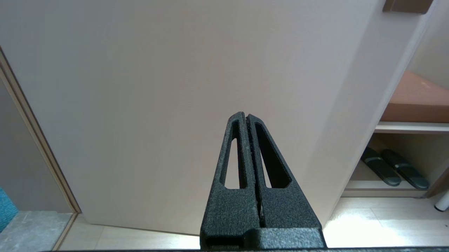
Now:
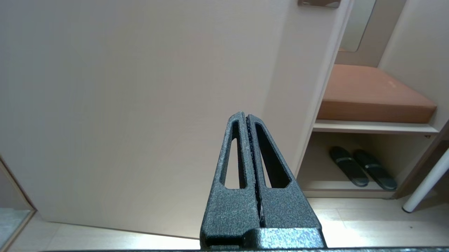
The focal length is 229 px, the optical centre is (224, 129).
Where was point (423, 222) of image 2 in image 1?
out of view
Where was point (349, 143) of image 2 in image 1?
[376, 143]
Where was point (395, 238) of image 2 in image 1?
[433, 236]
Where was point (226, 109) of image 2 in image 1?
[294, 111]
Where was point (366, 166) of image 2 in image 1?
[396, 165]
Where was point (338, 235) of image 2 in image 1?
[375, 234]
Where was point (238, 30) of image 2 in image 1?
[320, 35]
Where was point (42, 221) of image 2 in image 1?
[86, 223]
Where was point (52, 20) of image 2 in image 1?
[134, 26]
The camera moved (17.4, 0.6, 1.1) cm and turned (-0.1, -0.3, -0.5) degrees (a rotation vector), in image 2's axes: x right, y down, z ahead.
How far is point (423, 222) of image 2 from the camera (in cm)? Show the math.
In image 1: out of view, so can't triangulate
Estimated depth ≈ 103.8 cm
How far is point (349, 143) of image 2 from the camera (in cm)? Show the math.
In image 1: (376, 143)
Lens distortion: small
Without the rotation = (376, 143) rotated by (0.1, 0.3, 0.5) degrees = (378, 144)
Disparity in x = 378 - 349 = 29 px
Pixels from centre = 378 - 224 = 154 px
Depth = (focal length · move right - pixels from centre · move ahead) / disparity = (229 · 17.4 - 154 · 1.1) / 29 = (3984.6 - 169.4) / 29 = 3815.2 / 29 = 131.6 cm
